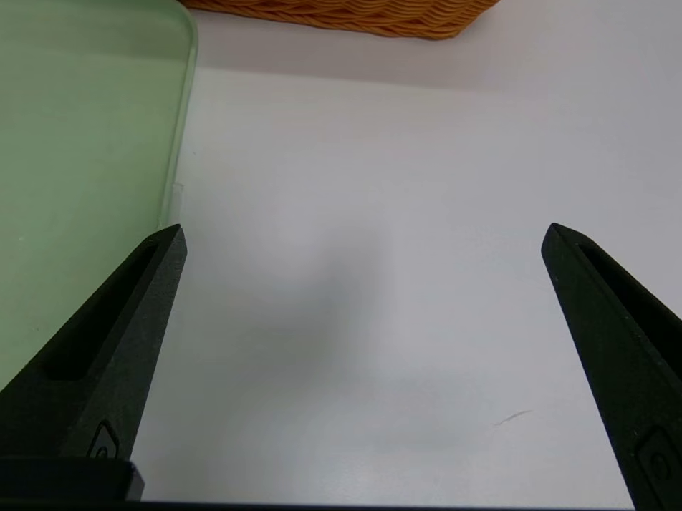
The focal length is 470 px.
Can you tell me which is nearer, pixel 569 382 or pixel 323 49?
pixel 569 382

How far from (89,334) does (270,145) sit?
0.224 m

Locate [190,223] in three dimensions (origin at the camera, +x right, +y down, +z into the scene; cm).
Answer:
(-8.8, -1.9, 26.8)

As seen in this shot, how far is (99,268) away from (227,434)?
11.5cm

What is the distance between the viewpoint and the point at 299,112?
0.982 ft

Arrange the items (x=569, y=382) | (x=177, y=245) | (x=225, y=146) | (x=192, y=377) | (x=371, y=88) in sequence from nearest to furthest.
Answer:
(x=177, y=245)
(x=192, y=377)
(x=569, y=382)
(x=225, y=146)
(x=371, y=88)

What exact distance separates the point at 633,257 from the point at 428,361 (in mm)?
149

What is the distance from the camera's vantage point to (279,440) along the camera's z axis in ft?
0.775

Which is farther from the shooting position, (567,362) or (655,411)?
(567,362)

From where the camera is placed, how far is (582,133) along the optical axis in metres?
0.319

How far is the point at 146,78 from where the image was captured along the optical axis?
292 millimetres

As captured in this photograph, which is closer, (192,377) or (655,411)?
(655,411)

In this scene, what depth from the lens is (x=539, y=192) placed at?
0.300 m

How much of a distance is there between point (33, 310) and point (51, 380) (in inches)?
8.23

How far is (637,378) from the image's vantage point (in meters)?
0.081

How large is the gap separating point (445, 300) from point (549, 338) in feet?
0.207

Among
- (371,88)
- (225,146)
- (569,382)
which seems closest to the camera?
(569,382)

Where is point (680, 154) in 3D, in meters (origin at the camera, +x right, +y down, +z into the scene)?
(0.230, -0.068, 0.322)

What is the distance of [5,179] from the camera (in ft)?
0.855

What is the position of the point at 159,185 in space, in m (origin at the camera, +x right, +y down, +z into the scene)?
(-0.108, -0.042, 0.271)

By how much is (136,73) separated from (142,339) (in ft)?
0.855

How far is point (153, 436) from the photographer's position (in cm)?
23.0

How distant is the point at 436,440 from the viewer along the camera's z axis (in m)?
0.245
